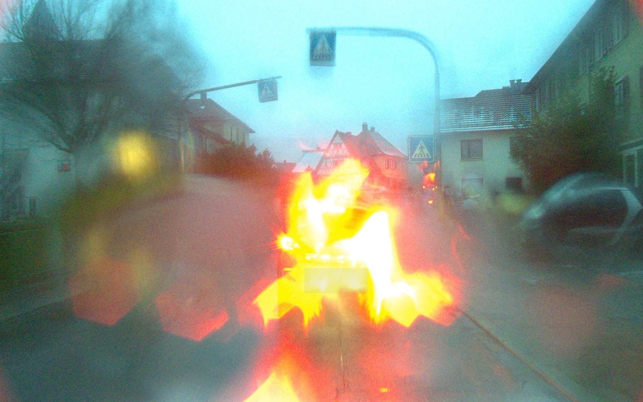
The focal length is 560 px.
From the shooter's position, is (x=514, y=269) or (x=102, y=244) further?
(x=102, y=244)

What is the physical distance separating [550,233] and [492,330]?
248 inches

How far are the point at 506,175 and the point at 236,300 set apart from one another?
3515 centimetres

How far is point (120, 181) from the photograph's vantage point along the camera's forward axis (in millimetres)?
29800

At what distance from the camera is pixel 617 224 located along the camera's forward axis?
1171 cm

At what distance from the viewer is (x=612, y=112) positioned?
57.2 ft

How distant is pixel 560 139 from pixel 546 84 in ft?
47.3

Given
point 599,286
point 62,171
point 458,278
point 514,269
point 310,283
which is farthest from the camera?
point 62,171

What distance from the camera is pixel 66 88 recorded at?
14.3 meters

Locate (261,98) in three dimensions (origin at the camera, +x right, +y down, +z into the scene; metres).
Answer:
(-2.57, -4.19, 23.99)

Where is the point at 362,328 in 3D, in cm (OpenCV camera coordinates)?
(50, 150, 687)

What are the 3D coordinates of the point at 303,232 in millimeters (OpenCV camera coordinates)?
(-240, 396, 7292)

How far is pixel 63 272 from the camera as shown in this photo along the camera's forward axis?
10535 mm

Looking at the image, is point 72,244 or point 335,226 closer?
point 335,226

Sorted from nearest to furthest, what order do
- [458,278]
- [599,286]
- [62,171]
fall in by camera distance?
[599,286] → [458,278] → [62,171]

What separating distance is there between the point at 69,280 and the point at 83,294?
0.96m

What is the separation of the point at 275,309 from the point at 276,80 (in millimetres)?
17816

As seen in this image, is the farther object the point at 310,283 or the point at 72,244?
the point at 72,244

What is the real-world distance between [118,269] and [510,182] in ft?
111

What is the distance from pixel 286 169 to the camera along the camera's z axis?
39.6 meters

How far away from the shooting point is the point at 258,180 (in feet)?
113

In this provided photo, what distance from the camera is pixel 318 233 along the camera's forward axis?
24.0 feet

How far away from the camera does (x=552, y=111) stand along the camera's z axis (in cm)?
1755
